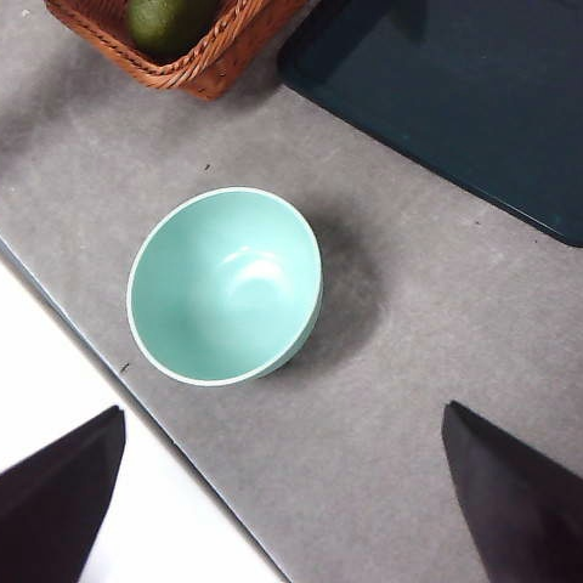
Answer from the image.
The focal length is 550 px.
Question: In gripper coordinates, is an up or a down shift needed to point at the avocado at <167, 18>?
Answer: Go up.

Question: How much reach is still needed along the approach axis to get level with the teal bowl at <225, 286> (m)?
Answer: Around 0.240m to go.

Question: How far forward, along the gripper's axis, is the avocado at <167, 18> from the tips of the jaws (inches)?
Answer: Around 13.9in to go.

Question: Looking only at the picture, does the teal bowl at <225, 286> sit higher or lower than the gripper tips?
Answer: In the picture, the teal bowl at <225, 286> appears higher than the gripper tips.

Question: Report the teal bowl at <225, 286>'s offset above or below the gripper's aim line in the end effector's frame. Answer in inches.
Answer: Move 2.3in down.

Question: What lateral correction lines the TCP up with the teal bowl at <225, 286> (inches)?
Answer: 1.6in to the left.

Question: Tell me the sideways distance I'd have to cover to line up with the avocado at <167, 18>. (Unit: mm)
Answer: 88mm to the left, approximately.

